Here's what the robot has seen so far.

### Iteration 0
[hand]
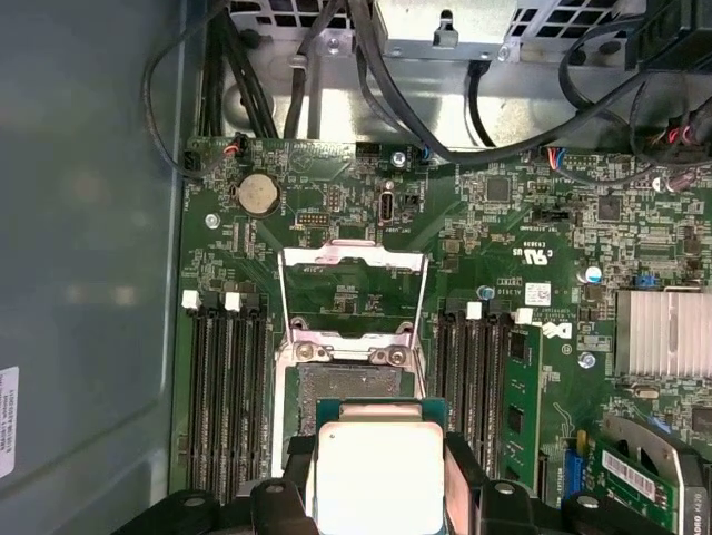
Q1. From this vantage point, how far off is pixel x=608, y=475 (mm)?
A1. about 190 millimeters

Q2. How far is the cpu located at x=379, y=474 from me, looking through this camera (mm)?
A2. about 146 millimeters

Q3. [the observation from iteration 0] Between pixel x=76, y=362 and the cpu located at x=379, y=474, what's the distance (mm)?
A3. about 110 millimeters


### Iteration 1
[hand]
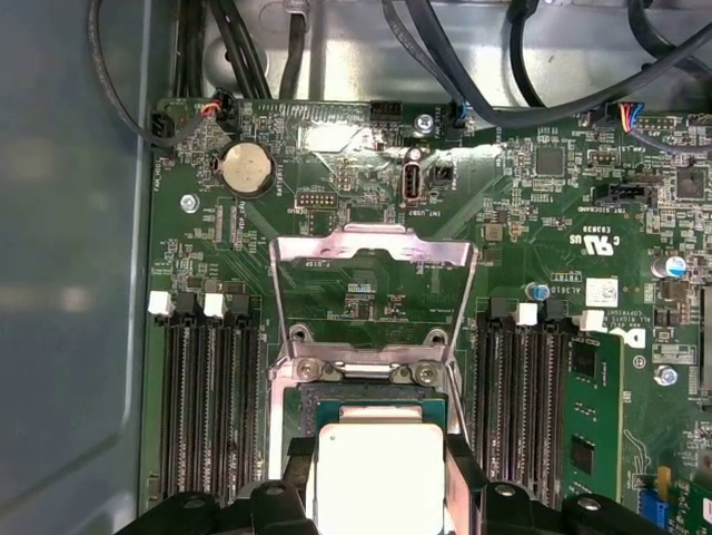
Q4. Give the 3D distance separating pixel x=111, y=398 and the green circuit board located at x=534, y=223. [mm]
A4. about 176 millimeters

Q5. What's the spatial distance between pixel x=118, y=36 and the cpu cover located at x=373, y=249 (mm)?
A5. about 121 millimeters

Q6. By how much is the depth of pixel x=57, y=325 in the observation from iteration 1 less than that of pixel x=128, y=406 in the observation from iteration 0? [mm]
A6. 57 millimeters

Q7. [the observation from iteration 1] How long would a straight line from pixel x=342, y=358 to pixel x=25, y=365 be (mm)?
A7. about 101 millimeters

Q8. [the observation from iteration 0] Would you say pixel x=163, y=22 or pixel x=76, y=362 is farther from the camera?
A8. pixel x=163, y=22

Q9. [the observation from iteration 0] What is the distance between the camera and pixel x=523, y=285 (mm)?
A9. about 226 millimeters

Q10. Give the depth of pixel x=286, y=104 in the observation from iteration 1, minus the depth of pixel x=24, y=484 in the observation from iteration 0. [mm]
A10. 52 millimeters

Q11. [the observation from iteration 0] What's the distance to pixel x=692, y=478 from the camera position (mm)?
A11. about 155 millimeters

